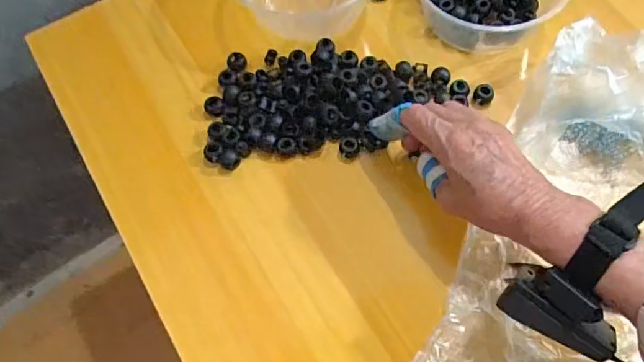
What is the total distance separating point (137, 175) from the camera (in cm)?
43.6

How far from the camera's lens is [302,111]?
0.428 metres

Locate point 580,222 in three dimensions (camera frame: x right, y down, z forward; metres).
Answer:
(0.158, 0.025, 0.280)

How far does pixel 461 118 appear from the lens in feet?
1.097

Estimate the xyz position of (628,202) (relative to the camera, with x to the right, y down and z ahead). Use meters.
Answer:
(0.204, 0.014, 0.300)

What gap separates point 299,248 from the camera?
0.392 m

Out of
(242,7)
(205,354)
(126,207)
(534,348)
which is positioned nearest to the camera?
(534,348)

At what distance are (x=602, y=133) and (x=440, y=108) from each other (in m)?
0.153

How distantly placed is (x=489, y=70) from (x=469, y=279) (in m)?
0.202

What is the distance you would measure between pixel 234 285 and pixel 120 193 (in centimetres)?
12.9

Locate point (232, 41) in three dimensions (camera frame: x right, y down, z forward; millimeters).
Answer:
(-83, -131, 485)

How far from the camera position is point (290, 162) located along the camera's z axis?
1.392 ft

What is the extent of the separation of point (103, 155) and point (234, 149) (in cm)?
11.5

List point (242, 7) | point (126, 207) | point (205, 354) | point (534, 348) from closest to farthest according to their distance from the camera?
point (534, 348) < point (205, 354) < point (126, 207) < point (242, 7)

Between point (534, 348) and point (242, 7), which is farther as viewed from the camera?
point (242, 7)

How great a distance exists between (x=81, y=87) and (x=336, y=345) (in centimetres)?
33.1

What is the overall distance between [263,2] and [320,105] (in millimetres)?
140

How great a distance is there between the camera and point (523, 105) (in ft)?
1.351

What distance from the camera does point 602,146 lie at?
0.386m

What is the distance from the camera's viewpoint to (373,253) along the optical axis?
0.382 m

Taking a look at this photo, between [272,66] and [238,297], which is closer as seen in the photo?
[238,297]

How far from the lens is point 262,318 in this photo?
37.3 centimetres

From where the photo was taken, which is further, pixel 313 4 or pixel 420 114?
pixel 313 4
